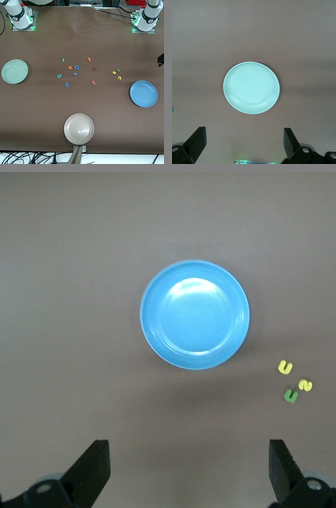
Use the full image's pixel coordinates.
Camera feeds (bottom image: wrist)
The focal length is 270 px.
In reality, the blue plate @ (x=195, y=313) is 19.8 centimetres wide.
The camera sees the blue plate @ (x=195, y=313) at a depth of 51.1 centimetres.
